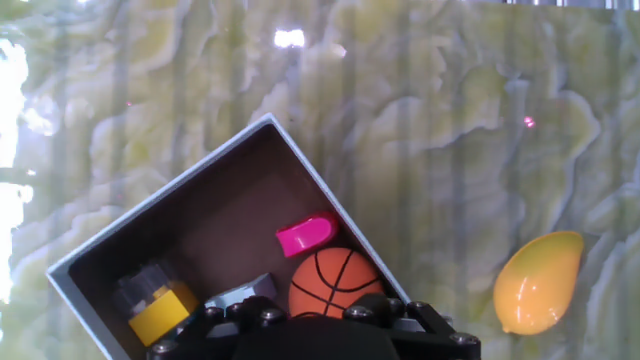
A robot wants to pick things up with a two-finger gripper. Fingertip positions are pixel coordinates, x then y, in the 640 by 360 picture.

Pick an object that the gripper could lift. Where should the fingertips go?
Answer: [[474, 240], [591, 277]]

